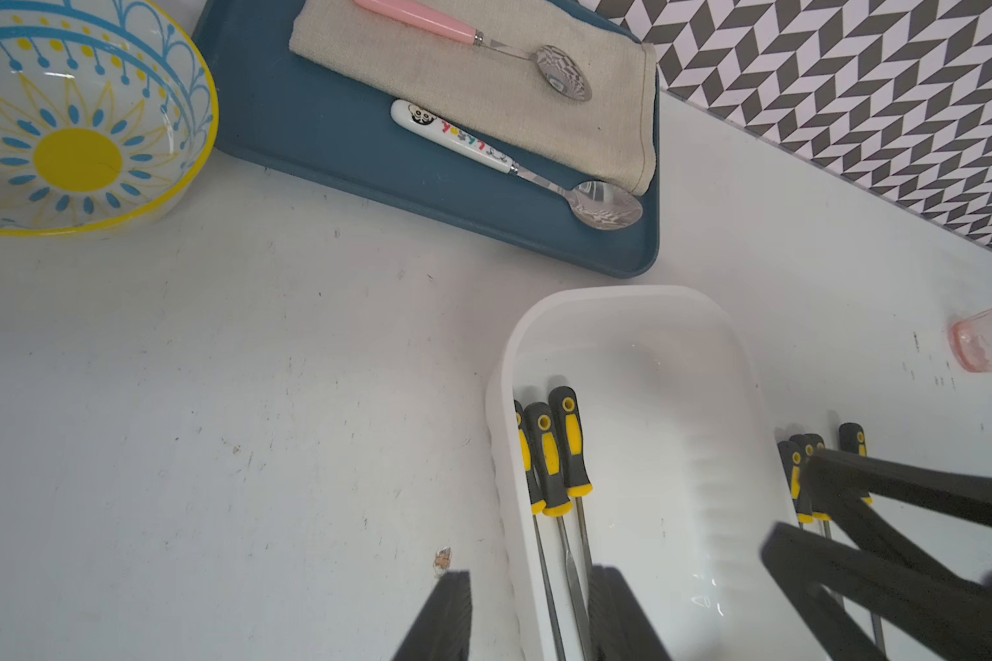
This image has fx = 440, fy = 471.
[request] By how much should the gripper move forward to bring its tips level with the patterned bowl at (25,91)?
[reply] Roughly 18.5 cm
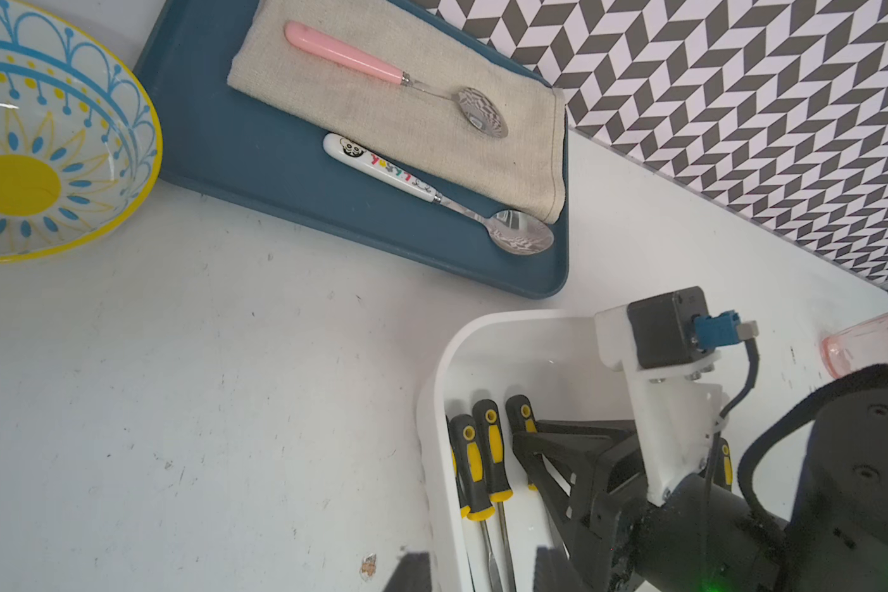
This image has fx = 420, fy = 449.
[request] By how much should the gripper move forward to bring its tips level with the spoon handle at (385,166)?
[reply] Roughly 27.6 cm
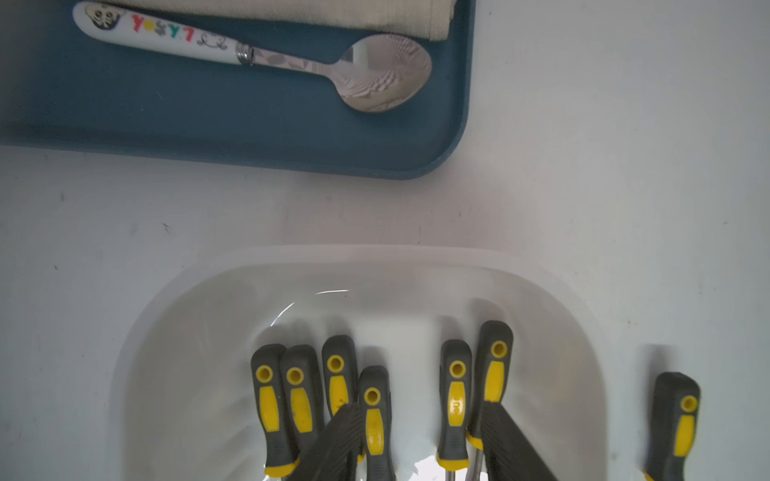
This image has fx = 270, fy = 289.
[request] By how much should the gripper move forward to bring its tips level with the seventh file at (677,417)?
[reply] Roughly 3.1 cm
